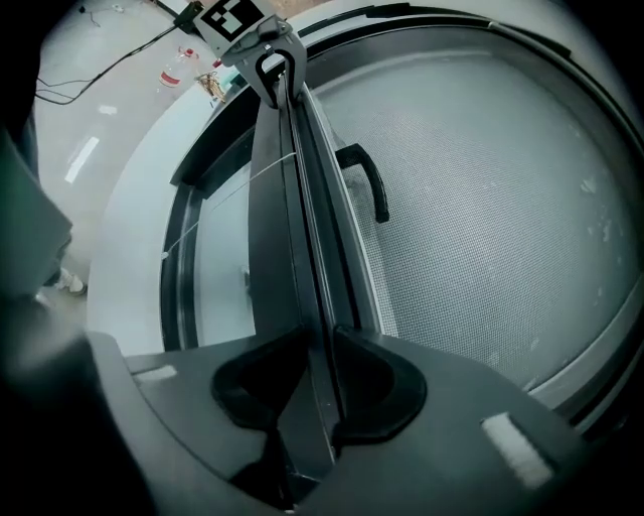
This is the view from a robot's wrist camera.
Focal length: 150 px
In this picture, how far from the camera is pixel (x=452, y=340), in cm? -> 12.7 cm
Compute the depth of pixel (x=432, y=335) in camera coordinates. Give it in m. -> 0.134 m
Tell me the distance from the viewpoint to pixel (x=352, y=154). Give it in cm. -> 16.4 cm
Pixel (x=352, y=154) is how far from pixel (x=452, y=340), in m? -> 0.248 m
